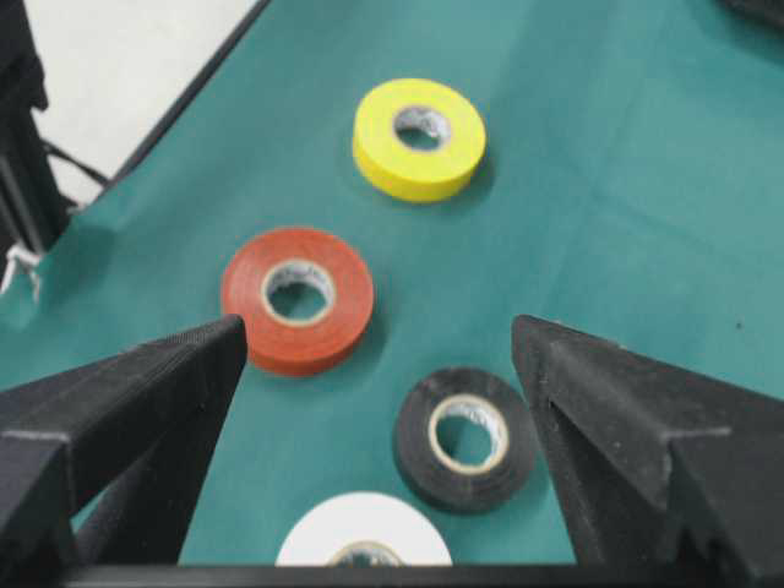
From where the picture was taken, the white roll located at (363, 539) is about 331 millimeters away.
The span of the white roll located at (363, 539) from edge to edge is 26 millimeters.
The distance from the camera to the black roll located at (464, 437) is 376 millimeters.
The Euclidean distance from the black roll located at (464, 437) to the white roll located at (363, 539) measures 74 millimeters.
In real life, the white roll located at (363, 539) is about 60 millimeters long.
